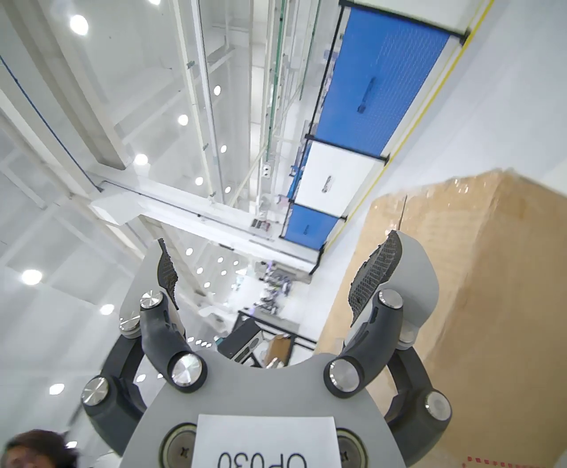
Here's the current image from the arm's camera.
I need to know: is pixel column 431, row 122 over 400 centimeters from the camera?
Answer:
No
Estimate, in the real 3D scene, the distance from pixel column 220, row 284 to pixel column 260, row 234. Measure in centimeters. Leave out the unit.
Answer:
297.9
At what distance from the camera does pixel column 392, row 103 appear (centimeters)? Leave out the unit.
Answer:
219.4
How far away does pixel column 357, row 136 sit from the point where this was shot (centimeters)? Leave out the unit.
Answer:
261.4
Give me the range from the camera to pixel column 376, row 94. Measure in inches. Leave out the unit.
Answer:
85.8
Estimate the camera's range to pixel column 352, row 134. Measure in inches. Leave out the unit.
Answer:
102.9
